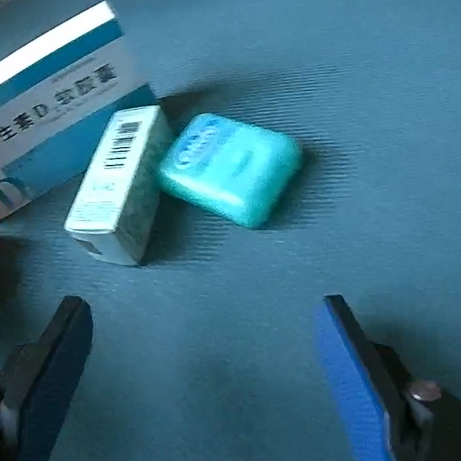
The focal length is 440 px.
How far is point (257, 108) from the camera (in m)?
0.192
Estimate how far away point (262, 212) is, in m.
0.148
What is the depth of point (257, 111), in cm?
19.0
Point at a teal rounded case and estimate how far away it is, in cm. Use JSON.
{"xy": [230, 168], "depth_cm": 15.4}
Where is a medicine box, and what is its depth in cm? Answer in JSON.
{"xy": [39, 125], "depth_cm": 18.6}
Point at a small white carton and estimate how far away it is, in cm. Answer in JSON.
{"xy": [120, 185], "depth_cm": 15.7}
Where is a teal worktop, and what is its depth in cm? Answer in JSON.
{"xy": [459, 131], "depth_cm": 15.0}
